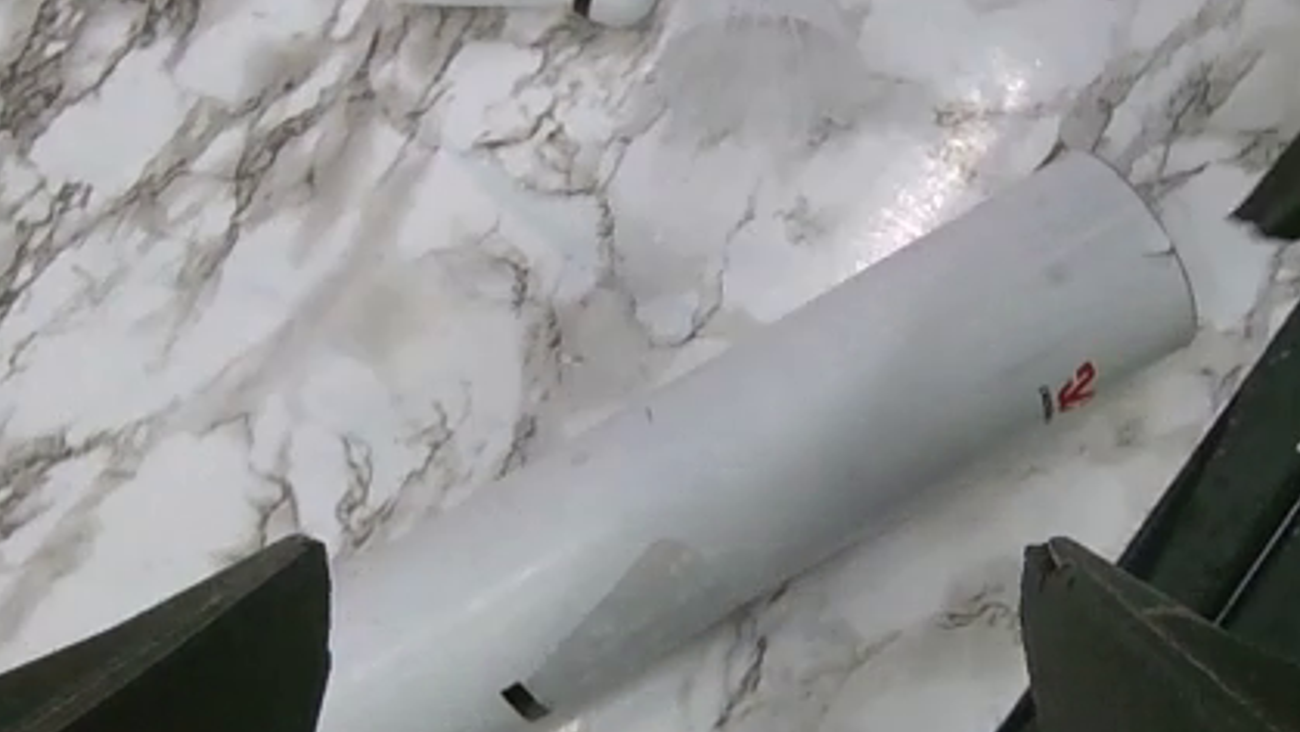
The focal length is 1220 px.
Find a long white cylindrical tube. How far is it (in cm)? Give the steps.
Location: (600, 556)
Edge pixels: (643, 399), (754, 596)
Size in pixels = sqrt((754 - 643)^2 + (596 - 399)^2) = 226 px
Real size ≈ 6.1 cm
Distance = focal length * real size / size in pixels = 1220 * 6.1 / 226 = 32.9 cm
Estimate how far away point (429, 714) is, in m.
0.31
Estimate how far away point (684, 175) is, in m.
0.40
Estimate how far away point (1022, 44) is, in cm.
40.2
